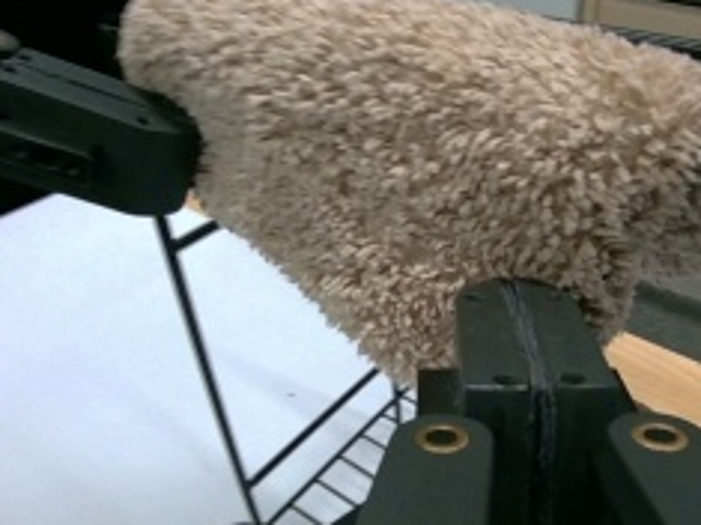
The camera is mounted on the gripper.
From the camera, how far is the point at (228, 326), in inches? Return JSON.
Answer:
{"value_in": 19.2}
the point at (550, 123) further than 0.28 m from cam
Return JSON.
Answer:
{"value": false}
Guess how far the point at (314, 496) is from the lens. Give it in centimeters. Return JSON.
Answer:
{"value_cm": 35.9}
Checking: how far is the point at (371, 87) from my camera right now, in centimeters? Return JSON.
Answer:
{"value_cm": 13.3}
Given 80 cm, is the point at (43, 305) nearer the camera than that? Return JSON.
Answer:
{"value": true}
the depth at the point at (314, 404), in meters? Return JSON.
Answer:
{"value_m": 0.415}
